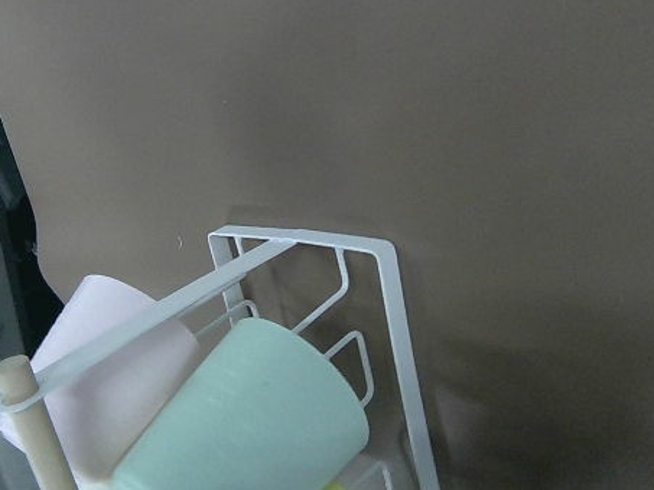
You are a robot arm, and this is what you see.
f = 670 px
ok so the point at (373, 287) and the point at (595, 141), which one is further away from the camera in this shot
the point at (373, 287)
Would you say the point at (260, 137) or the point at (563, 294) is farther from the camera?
It would be the point at (260, 137).
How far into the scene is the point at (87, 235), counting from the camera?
53.4 cm or so.
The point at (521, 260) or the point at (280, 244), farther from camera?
I think the point at (280, 244).
